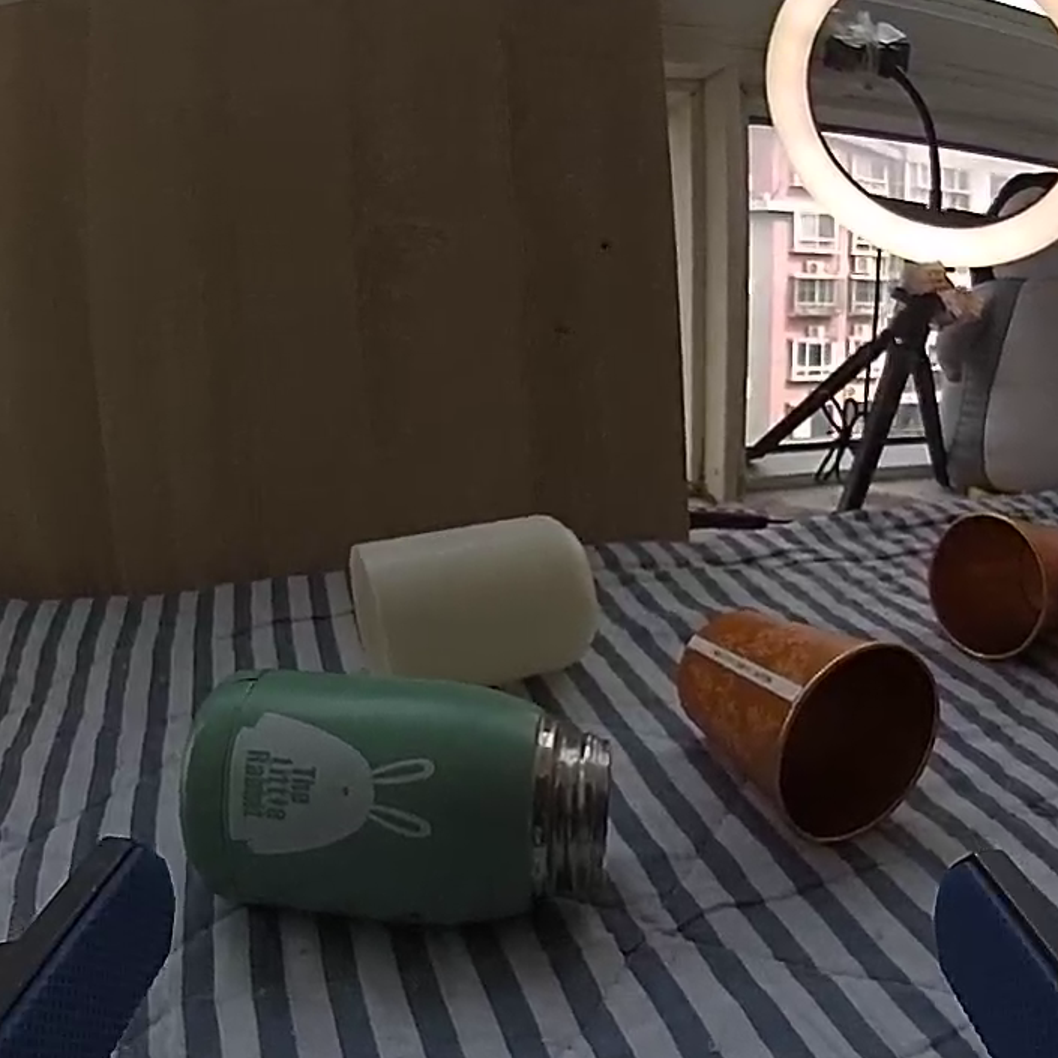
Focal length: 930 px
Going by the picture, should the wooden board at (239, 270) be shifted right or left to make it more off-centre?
left
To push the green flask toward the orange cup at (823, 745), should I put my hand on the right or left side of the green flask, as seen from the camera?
left
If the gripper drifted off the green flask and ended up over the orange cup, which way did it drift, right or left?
right
